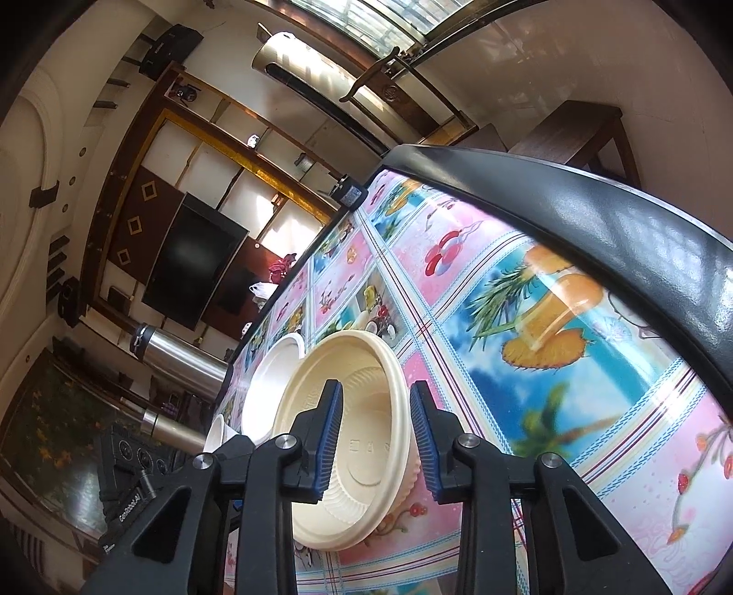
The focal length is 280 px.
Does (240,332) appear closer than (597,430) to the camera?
No

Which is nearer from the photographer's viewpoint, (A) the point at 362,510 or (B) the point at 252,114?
(A) the point at 362,510

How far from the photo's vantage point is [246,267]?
94.20 inches

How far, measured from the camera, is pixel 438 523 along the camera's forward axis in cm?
11.8

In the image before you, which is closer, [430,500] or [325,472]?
[325,472]

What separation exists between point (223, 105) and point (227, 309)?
1.927 meters

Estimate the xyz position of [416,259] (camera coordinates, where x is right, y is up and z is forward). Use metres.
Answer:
(0.039, 0.052, 0.258)

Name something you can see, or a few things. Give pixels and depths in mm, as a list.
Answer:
- white bowl (275,385): 323 mm
- steel flask (179,357): 610 mm
- cream bowl (348,458): 199 mm
- dark screen (193,261): 2130 mm

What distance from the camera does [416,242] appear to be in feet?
0.891

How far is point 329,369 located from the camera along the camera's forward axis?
212 millimetres

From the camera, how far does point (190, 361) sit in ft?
2.060

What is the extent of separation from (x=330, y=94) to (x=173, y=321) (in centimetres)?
261.7

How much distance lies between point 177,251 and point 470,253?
2646mm

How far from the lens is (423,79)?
3.504ft

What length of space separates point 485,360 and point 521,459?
8.1 centimetres

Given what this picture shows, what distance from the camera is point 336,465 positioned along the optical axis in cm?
20.5

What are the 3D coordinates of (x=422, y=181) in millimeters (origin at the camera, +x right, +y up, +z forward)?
(66, 183, 352)

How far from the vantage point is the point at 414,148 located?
0.453 meters
